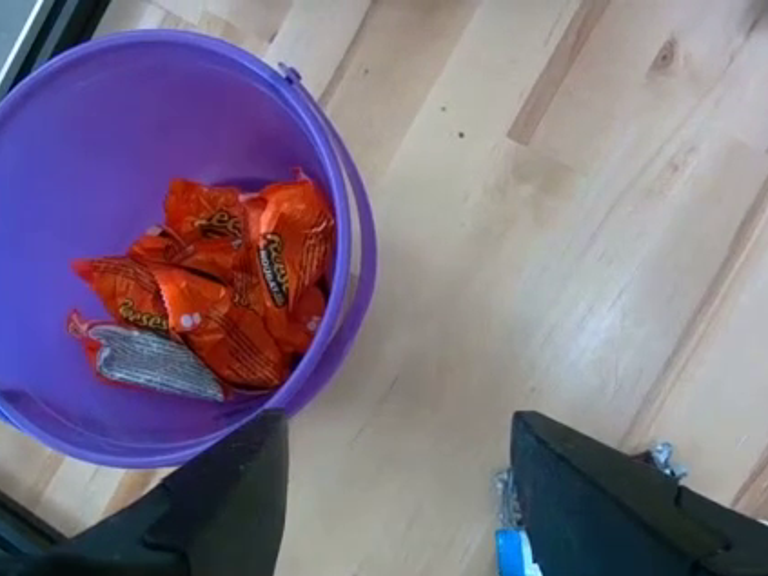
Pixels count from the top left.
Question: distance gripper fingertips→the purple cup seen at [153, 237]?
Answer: Around 22.0 centimeters to the purple cup seen at [153, 237].

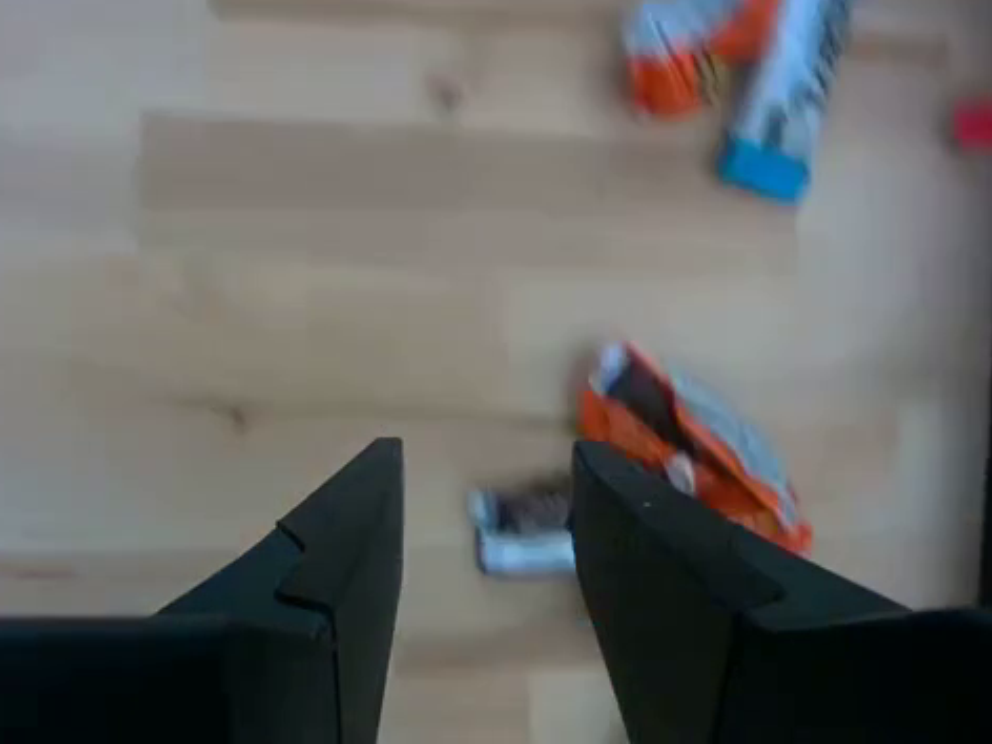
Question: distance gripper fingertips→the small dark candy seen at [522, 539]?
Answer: Around 11.4 centimeters to the small dark candy seen at [522, 539].

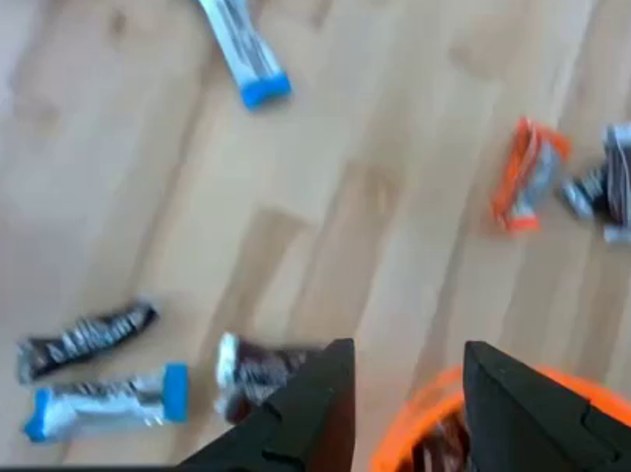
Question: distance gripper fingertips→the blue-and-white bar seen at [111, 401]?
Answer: Around 23.7 centimeters to the blue-and-white bar seen at [111, 401].

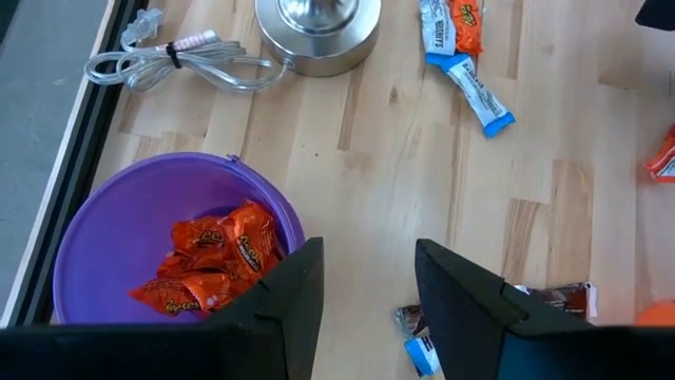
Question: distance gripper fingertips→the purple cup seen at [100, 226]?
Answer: Around 20.4 centimeters to the purple cup seen at [100, 226].

